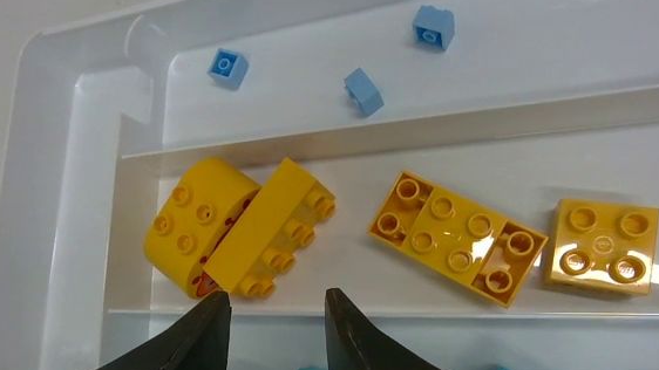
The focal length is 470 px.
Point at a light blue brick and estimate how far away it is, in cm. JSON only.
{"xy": [362, 90], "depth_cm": 21.5}
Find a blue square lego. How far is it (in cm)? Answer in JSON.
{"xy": [433, 22], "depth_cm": 20.9}
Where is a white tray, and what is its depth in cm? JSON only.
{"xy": [555, 55], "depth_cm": 20.2}
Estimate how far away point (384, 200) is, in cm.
21.8
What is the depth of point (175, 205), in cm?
21.3
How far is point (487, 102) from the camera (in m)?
0.209
